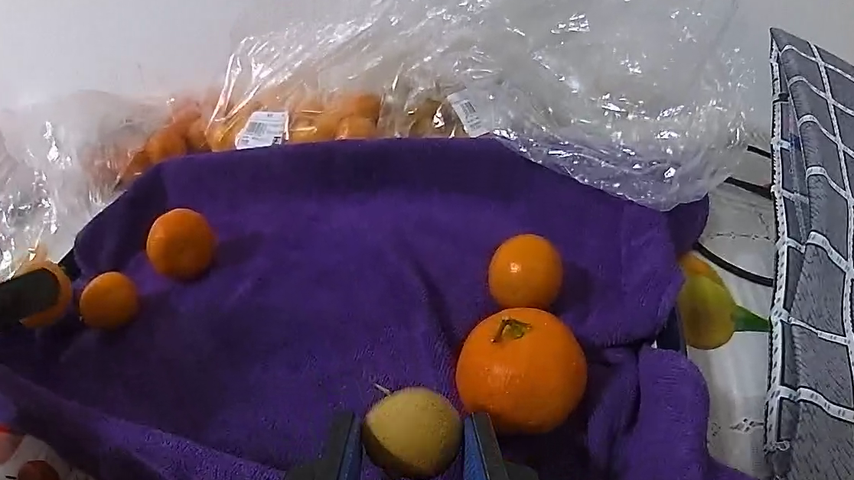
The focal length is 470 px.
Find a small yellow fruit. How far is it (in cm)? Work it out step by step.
Location: (412, 433)
Edges: (363, 433), (462, 433)
Size in pixels = 462 - 363 = 99 px
Actual size: about 2.4 cm
Depth = focal length * actual size / size in pixels = 470 * 2.4 / 99 = 11.4 cm
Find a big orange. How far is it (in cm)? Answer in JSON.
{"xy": [520, 367], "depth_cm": 13.8}
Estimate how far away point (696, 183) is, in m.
0.181
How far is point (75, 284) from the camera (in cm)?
23.6
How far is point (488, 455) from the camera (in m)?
0.099
